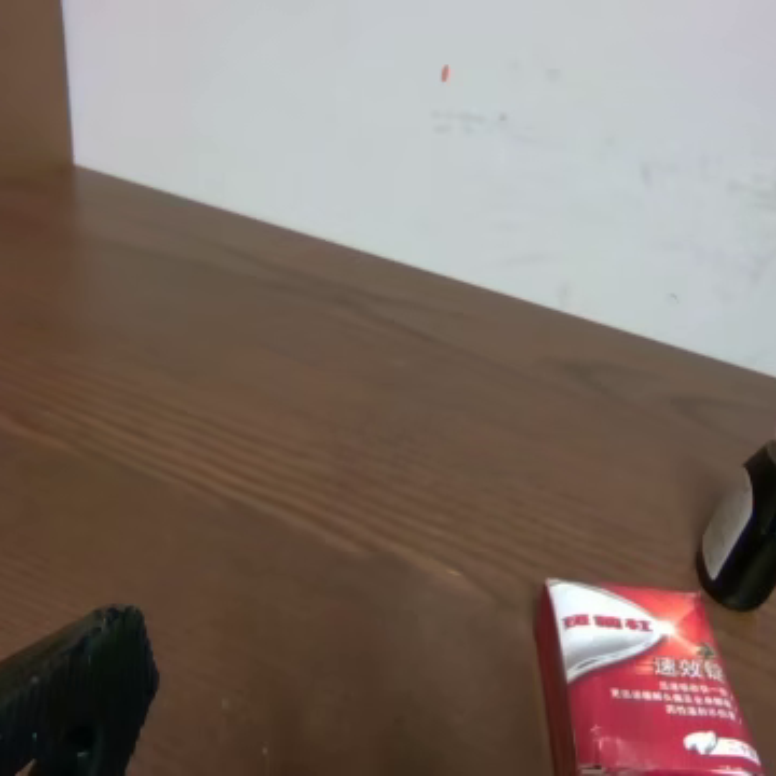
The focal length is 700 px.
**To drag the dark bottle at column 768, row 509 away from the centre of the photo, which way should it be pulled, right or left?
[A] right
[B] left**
A

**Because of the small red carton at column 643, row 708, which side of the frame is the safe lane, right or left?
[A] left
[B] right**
A

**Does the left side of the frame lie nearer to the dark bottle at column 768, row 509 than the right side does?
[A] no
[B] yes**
A

